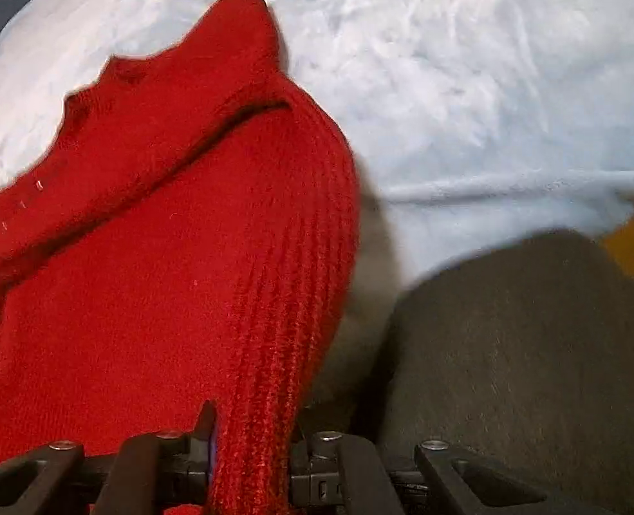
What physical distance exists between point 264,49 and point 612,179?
0.977 ft

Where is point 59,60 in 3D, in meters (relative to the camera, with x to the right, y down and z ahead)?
(-0.463, -0.383, 0.757)

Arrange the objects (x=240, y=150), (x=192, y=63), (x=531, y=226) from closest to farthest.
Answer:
(x=531, y=226), (x=240, y=150), (x=192, y=63)

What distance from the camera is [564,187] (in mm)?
258

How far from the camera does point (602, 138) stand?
258 millimetres

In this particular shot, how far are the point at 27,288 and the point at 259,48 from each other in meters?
0.320

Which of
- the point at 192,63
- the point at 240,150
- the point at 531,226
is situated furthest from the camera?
the point at 192,63

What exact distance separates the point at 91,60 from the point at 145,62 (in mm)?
234

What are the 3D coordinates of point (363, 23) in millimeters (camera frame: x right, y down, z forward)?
(47, -209, 395)

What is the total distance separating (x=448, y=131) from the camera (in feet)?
1.013

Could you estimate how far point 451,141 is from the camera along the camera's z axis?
30.4cm

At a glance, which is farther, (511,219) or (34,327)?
(34,327)

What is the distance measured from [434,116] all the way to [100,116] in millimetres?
380

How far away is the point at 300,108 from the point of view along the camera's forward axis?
1.088ft

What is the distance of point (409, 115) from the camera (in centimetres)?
32.9

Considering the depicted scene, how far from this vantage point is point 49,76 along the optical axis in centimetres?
73.9

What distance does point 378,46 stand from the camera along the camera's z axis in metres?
0.374

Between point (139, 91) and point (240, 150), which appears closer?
point (240, 150)

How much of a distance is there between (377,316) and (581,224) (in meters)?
0.134

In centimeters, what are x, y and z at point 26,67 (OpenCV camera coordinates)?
(-61.6, -43.9, 86.5)

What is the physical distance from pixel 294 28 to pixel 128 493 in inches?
17.89

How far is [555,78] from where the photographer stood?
11.33 inches

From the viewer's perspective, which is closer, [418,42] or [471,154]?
[471,154]
